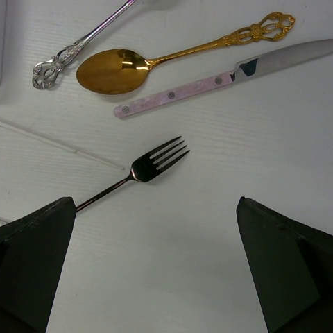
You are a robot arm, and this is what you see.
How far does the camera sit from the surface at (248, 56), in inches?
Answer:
I'd say 10.3in.
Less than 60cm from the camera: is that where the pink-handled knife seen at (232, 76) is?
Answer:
Yes.
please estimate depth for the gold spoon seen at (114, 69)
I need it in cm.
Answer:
24.2cm, roughly.
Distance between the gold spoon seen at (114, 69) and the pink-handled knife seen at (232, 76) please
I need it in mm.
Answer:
About 111mm apart.
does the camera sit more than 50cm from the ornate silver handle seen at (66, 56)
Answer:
No.
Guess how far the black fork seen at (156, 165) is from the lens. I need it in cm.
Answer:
25.7cm from the camera.
